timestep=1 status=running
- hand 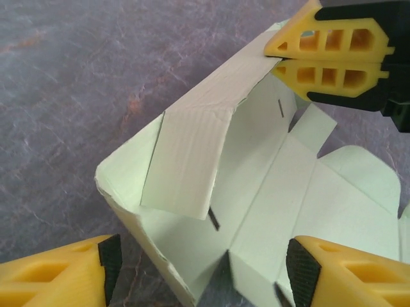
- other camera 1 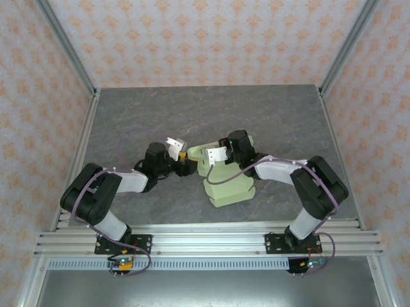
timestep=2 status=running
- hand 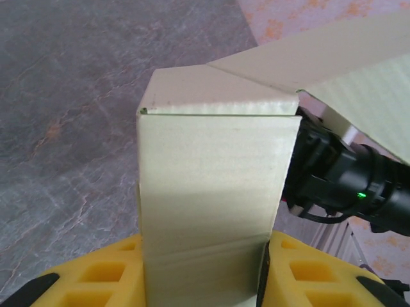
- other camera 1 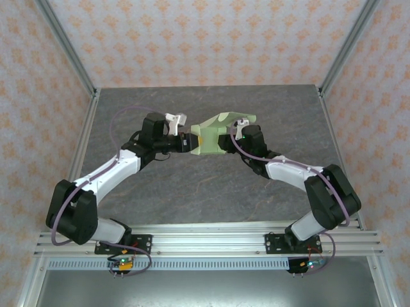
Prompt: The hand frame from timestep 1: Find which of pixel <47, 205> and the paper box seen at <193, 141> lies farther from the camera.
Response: pixel <47, 205>

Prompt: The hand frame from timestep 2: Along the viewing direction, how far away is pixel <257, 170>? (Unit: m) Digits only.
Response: 0.067

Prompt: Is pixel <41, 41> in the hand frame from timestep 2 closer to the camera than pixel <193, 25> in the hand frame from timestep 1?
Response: Yes

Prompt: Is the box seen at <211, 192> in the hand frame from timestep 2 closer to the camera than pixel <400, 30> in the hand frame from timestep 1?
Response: Yes

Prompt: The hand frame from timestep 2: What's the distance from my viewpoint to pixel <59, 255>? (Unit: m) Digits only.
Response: 0.218

